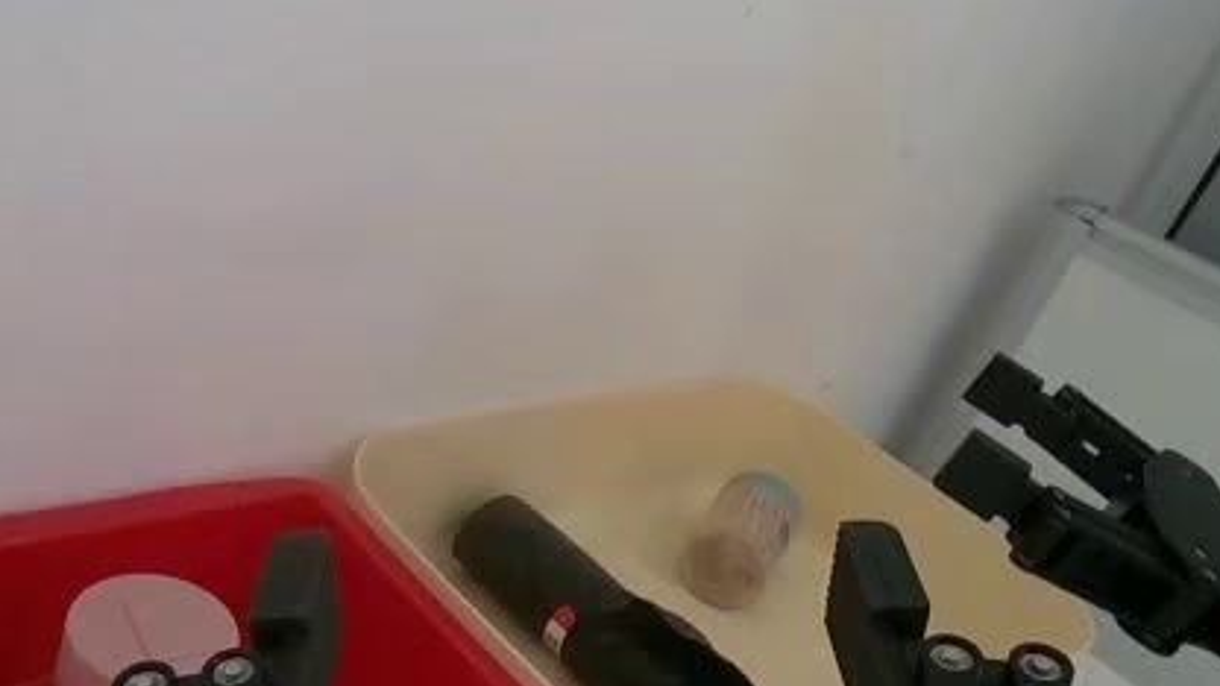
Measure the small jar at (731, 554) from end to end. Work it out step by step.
True size ~ 9.0 cm
Endpoints: (704, 601), (779, 476)
Apparent size = sqrt((779 - 704)**2 + (601 - 476)**2) = 146 px
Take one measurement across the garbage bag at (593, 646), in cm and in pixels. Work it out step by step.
True size ~ 4.7 cm
Endpoints: (569, 673), (637, 599)
Apparent size = sqrt((637 - 569)**2 + (673 - 599)**2) = 100 px
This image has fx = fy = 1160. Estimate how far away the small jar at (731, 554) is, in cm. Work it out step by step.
Distance from the camera = focal length * true size / apparent size = 1160 * 9.0 / 146 = 71.5 cm
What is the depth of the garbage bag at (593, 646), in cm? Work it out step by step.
Distance from the camera = focal length * true size / apparent size = 1160 * 4.7 / 100 = 54.5 cm
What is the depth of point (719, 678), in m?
0.53
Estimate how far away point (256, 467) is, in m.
0.47
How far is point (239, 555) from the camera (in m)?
0.45
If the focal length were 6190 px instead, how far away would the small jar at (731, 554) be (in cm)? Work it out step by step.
Distance from the camera = focal length * true size / apparent size = 6190 * 9.0 / 146 = 381.6 cm
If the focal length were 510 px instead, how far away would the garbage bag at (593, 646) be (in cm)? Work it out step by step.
Distance from the camera = focal length * true size / apparent size = 510 * 4.7 / 100 = 24.0 cm
